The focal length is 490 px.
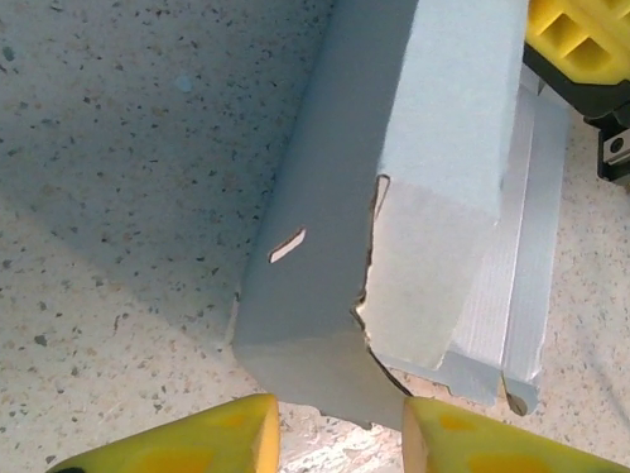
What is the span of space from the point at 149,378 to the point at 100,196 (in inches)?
2.82

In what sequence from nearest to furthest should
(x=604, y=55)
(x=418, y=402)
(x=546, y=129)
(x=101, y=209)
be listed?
(x=418, y=402)
(x=604, y=55)
(x=101, y=209)
(x=546, y=129)

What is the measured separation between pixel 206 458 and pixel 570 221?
0.322 meters

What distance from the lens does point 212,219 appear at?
8.27 inches

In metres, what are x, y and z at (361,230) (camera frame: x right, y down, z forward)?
(0.009, -0.001, 0.098)

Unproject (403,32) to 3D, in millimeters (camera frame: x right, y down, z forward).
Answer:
(20, -47, 113)

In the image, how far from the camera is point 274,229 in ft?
0.609

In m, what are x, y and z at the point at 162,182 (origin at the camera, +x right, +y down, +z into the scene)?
(-0.062, -0.022, 0.203)

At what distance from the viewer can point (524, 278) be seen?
0.295m

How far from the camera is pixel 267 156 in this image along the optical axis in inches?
8.94

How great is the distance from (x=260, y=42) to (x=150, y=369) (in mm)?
155

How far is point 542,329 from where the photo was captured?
0.295 metres

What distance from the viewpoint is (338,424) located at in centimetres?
22.1

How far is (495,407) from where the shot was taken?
0.266 meters

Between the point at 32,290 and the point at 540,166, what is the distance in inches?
11.73

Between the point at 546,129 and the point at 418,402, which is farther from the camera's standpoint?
the point at 546,129

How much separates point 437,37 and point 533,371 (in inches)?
9.42

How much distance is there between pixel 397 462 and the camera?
9.10 inches

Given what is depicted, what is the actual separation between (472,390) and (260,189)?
0.512ft

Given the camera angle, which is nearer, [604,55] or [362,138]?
[362,138]

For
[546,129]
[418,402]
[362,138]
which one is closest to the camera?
[418,402]

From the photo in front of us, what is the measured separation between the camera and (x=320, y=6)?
0.841 ft

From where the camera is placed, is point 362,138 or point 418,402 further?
point 362,138
